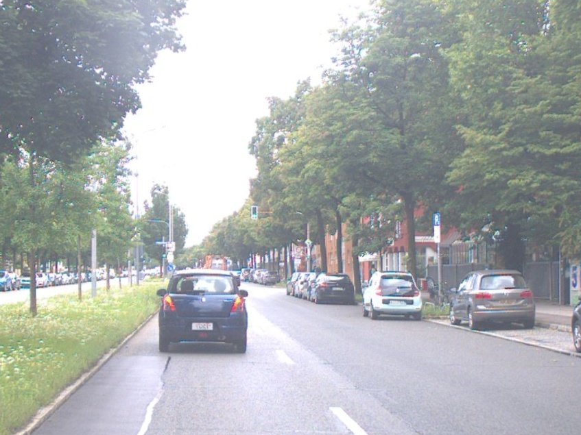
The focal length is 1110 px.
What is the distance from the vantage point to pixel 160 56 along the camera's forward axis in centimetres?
1959

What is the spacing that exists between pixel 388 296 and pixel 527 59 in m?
14.0

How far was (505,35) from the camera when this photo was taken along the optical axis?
40307 millimetres

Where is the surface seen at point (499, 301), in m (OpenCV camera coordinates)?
(5.58, 2.16, 30.02)

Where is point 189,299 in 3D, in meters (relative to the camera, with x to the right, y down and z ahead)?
(-1.81, 1.41, 19.80)

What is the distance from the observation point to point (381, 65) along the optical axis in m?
43.9

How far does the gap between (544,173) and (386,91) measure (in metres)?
7.99

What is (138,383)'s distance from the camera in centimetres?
1451

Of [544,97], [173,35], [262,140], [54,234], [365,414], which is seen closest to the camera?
[365,414]

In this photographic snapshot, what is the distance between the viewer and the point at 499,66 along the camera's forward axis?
39.5m

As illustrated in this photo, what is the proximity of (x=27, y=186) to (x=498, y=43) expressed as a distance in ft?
66.7

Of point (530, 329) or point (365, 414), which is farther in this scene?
point (530, 329)

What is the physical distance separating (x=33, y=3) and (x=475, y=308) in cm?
1668

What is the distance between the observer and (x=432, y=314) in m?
37.7

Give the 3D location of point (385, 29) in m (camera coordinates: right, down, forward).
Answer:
(3.79, -7.15, 44.81)

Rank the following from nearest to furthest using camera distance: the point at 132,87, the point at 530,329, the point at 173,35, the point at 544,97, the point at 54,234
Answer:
the point at 173,35, the point at 132,87, the point at 54,234, the point at 530,329, the point at 544,97

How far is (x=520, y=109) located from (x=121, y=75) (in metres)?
24.5

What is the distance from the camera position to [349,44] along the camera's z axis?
45211 millimetres

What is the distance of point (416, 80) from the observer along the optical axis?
146ft

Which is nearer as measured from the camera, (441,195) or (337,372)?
(337,372)

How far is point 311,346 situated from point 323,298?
31.4 m

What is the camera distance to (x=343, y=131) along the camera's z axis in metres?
42.8

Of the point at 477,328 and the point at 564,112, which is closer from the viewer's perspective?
the point at 477,328
